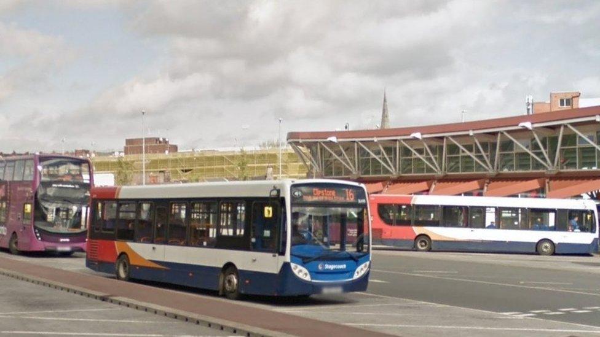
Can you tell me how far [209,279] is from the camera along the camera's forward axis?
20.3 m

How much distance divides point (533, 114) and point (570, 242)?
14.5 meters

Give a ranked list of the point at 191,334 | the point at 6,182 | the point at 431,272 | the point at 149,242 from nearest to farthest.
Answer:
the point at 191,334 < the point at 149,242 < the point at 431,272 < the point at 6,182

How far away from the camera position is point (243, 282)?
19094 millimetres

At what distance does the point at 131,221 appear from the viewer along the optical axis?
24.0m

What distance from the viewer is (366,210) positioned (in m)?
19.3

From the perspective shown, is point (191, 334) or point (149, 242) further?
point (149, 242)

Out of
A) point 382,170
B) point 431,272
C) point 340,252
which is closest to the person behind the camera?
point 340,252

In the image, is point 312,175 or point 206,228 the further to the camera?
point 312,175

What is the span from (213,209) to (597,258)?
27657mm

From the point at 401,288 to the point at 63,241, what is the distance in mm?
16455

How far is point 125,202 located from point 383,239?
913 inches

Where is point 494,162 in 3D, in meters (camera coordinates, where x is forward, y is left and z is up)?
(60.47, -13.07, 0.41)

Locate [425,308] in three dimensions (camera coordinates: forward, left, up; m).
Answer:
(18.30, -2.54, -2.85)

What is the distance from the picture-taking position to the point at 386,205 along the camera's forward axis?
4541cm

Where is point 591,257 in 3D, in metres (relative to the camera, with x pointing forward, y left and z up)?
(43.28, -14.00, -4.29)

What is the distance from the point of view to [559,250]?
43.7m

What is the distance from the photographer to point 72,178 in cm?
3444

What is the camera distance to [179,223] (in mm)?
21844

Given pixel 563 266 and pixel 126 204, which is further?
pixel 563 266

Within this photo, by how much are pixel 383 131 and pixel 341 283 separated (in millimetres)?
51448

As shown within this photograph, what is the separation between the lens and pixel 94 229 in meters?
25.8

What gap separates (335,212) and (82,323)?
5928 mm
